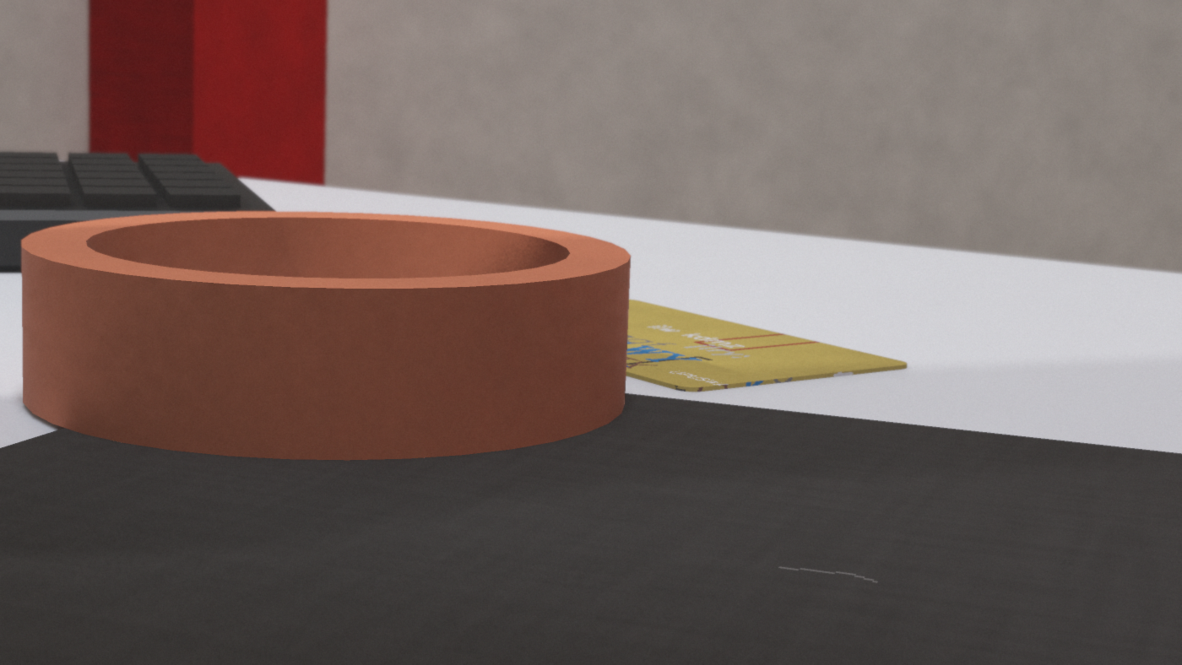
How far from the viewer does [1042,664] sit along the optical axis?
20.4 centimetres

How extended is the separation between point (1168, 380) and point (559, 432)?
13.3 centimetres

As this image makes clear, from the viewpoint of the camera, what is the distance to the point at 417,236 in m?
0.36

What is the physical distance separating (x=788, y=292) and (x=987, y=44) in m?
2.03

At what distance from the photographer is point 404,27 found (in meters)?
2.35

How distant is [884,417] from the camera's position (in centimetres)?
32.7

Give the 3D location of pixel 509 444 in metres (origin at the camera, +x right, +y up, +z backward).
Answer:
(-0.012, -0.016, -0.291)

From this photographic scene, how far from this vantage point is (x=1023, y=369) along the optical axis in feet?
1.24

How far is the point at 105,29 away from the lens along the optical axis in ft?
7.28

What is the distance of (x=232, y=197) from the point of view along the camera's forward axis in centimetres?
46.7

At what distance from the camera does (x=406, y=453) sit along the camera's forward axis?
282mm

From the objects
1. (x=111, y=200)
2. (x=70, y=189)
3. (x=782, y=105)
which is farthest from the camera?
(x=782, y=105)

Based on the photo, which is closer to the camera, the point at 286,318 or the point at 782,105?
the point at 286,318

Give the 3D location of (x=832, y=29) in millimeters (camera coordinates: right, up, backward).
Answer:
(285, 358, -2400)

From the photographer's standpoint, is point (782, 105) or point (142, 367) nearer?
point (142, 367)

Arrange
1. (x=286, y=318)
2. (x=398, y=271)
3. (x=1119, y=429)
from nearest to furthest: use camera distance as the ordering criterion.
(x=286, y=318), (x=1119, y=429), (x=398, y=271)

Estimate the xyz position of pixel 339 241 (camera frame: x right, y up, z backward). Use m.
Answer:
(-0.045, 0.016, -0.361)

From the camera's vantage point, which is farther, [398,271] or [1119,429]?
[398,271]

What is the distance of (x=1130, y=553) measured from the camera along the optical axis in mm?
248

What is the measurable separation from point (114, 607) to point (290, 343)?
7.2 cm

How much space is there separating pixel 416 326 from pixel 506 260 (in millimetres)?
72

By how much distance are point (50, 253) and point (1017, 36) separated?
222.9cm

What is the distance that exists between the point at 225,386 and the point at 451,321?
32 mm
